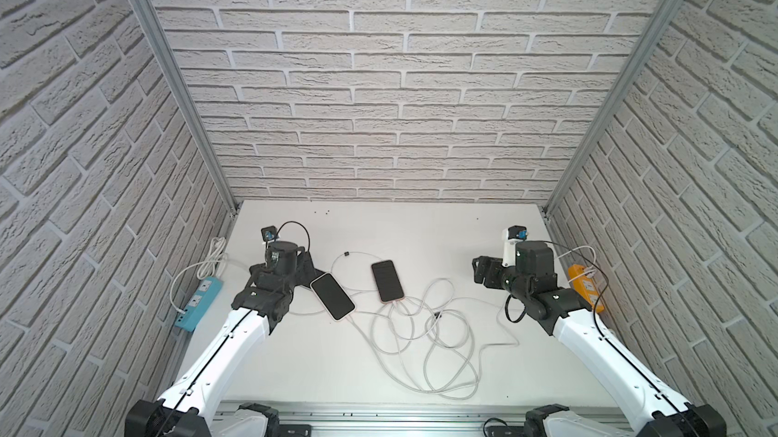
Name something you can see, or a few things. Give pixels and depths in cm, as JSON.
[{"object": "phone with salmon pink case", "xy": [389, 288], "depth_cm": 99.1}, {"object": "white cable with lilac tint", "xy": [345, 253], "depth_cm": 109.0}]
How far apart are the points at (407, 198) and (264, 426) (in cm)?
85.3
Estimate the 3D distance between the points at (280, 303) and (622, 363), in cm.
53.3
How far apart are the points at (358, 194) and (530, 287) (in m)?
0.74
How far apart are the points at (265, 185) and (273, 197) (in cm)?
6.1
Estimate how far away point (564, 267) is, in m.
1.09
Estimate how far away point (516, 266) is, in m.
0.65
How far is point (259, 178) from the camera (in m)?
1.17
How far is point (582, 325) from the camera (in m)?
0.53
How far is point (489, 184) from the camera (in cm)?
118.3
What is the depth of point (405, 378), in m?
0.83
